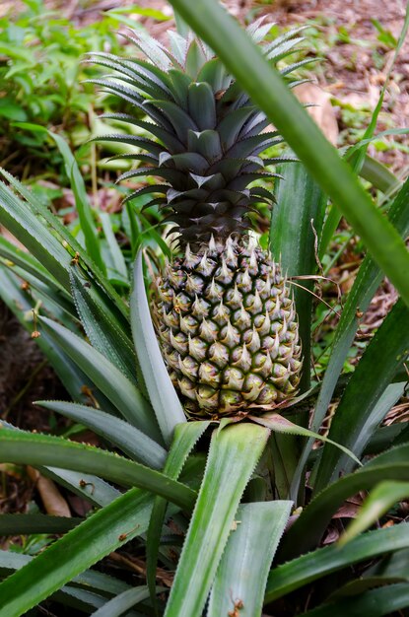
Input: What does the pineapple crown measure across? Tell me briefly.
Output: From the image, the width of the pineapple crown is estimated at 18.1 centimeters.
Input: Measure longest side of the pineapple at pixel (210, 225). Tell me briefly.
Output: At full length, the pineapple at pixel (210, 225) measures close to 32.0 centimeters.
